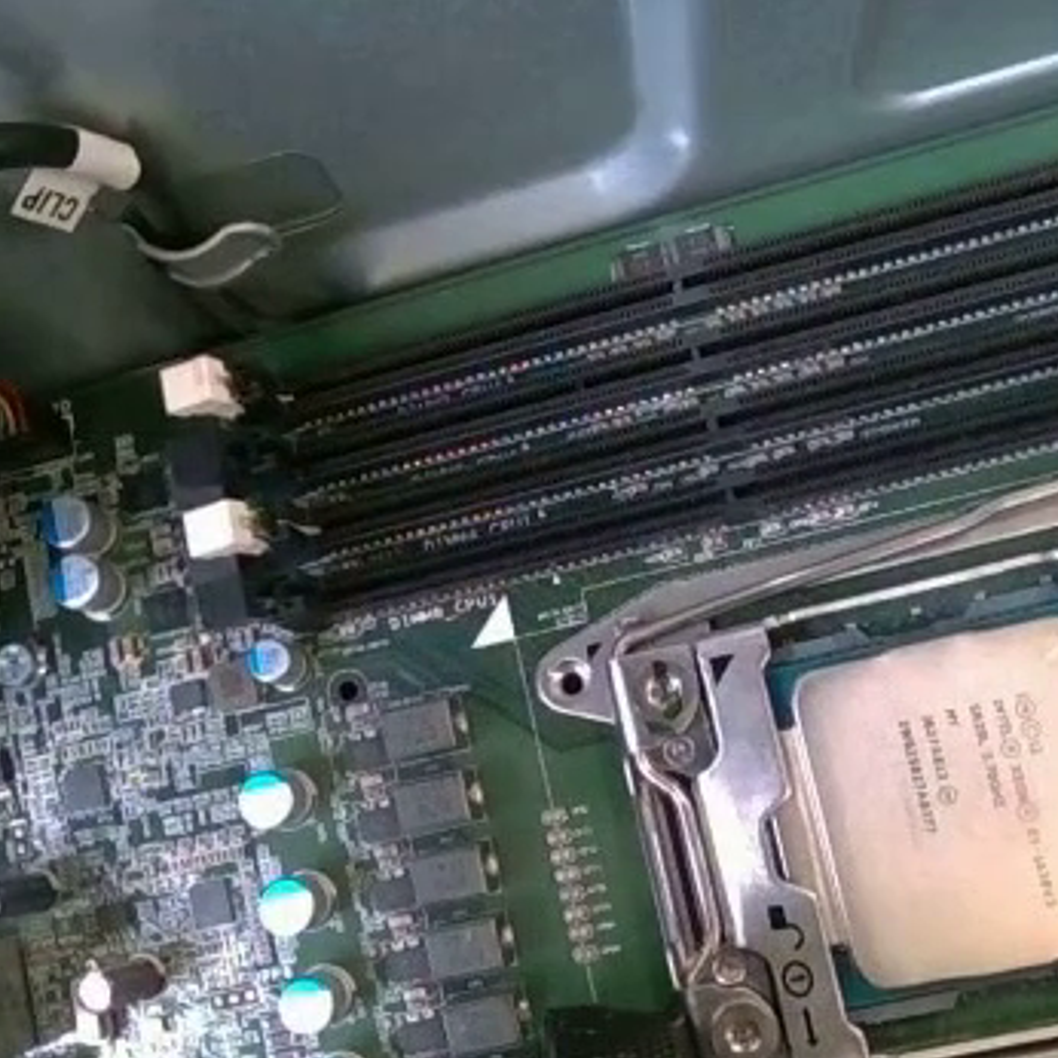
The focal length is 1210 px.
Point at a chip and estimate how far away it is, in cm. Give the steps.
Pixel: (980, 842)
Edges: (944, 636), (1004, 970)
Span in pixels = √((1004 - 944)² + (970 - 636)²) = 339 px
Real span ≈ 4.3 cm
Distance from the camera = focal length × real span / span in pixels = 1210 × 4.3 / 339 = 15.3 cm
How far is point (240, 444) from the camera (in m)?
0.167
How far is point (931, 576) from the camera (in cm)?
15.8
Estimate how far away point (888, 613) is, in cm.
15.8
